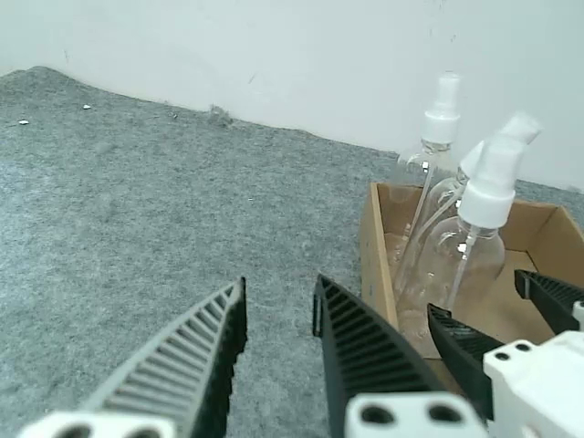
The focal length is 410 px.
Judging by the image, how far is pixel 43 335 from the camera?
9.10 inches

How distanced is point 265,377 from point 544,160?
0.36 metres

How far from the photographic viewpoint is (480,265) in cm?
21.6

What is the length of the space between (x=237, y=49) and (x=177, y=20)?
0.227 feet

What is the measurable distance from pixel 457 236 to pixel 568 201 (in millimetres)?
267

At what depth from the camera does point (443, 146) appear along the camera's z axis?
251 millimetres

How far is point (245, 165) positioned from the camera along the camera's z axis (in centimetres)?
35.9

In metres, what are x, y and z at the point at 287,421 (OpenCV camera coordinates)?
(-0.001, 0.101, 0.208)

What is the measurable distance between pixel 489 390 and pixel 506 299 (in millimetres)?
143

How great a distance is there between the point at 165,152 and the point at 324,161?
14.1cm

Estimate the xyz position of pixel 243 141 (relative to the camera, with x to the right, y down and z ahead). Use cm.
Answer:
(-4.4, -7.4, 38.6)

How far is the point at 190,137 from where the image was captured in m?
0.38

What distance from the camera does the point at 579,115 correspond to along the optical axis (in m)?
0.38

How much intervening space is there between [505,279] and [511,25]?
8.79 inches

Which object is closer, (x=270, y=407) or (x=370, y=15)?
(x=270, y=407)

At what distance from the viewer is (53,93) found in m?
0.42

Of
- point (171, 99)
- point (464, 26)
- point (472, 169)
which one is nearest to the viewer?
point (472, 169)

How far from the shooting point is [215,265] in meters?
0.28

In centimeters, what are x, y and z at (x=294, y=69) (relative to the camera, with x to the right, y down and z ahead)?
(0.5, -15.9, 43.3)

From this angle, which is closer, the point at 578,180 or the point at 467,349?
the point at 467,349

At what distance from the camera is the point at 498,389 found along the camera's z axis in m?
0.14

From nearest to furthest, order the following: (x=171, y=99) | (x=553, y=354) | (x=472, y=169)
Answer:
(x=553, y=354)
(x=472, y=169)
(x=171, y=99)

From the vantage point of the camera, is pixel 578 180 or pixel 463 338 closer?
pixel 463 338
